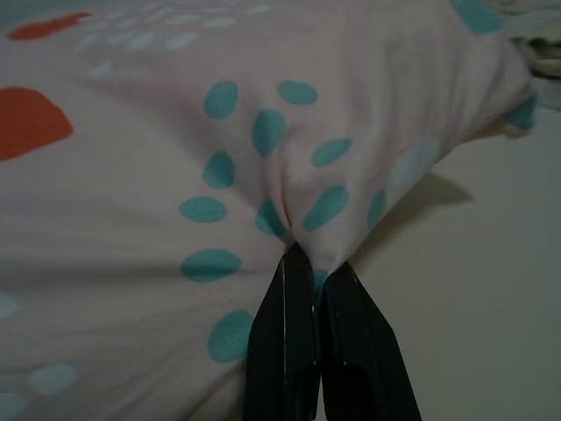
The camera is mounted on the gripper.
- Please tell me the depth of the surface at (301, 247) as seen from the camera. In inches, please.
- Around 3.7 inches
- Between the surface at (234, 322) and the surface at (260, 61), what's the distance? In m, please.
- Around 0.085 meters
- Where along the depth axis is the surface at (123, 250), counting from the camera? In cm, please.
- Around 10.1 centimeters
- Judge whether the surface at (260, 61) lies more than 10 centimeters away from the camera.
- Yes
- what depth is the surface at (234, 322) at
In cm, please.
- Around 9.0 centimeters
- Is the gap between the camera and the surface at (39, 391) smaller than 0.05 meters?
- No
